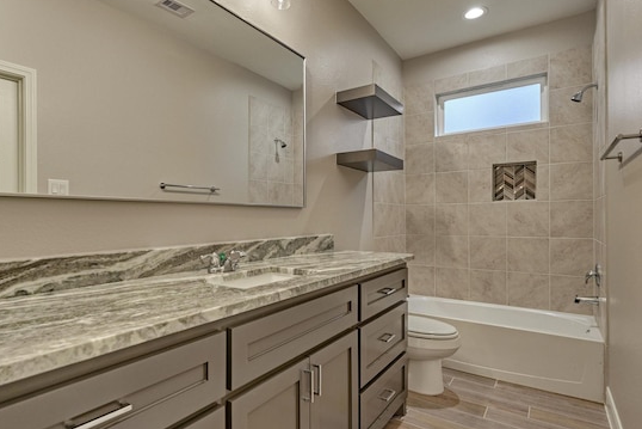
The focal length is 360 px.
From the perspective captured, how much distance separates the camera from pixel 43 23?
1.04 m

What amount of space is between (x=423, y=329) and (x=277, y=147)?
1.48m

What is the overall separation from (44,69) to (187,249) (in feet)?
2.47

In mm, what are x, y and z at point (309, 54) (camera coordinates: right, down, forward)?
(-72, -994, 2205)

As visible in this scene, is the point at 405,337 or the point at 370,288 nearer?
the point at 370,288

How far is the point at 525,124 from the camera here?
305cm

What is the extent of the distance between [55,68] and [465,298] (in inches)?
131

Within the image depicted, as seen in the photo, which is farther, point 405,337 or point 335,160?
point 335,160

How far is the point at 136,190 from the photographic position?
1278 mm

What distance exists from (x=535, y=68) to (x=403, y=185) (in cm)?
144

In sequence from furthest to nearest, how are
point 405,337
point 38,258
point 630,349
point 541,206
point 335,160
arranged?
point 541,206 → point 335,160 → point 405,337 → point 630,349 → point 38,258

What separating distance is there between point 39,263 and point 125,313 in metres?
0.43

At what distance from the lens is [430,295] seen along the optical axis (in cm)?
349

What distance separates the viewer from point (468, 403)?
226 centimetres

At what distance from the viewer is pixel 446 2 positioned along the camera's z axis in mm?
2652

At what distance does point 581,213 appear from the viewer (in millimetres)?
2855

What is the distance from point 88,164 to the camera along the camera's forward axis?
1.15 meters

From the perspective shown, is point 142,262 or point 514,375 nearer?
point 142,262

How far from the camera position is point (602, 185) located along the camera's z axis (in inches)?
92.2

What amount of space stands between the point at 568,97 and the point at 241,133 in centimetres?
267

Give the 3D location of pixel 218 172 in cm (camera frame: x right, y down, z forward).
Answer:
(-47, -19, 162)

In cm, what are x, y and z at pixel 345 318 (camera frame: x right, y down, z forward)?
(10, 42, 145)

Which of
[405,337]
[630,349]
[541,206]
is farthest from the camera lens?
[541,206]
